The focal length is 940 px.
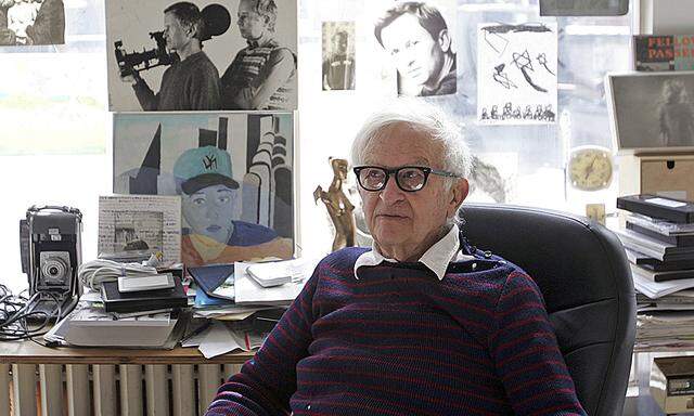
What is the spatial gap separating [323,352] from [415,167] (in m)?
0.38

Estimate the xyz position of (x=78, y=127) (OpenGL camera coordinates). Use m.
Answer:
(-0.73, 0.22, -2.57)

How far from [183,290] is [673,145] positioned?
51.6 inches

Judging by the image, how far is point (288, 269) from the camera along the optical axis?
7.41ft

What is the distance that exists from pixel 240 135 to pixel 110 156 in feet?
1.32

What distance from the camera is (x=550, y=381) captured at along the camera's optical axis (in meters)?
1.50

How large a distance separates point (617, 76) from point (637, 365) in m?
0.85

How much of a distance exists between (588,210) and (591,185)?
0.08 meters

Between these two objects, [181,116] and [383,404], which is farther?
[181,116]

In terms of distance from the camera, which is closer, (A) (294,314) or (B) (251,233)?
(A) (294,314)

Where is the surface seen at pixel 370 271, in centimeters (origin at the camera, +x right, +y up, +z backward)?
(4, -12, -177)

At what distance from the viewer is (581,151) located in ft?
8.48

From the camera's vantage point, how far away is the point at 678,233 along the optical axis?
205cm

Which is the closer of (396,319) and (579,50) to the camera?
(396,319)

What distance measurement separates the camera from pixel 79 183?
8.52ft

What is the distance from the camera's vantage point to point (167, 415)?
7.82ft

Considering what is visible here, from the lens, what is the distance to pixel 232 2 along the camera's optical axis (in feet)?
7.99

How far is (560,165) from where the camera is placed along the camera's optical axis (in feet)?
8.65

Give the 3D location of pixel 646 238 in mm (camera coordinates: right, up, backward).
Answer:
(686, -71, -2146)

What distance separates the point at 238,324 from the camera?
2.20 metres

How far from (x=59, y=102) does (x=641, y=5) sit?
5.29 feet
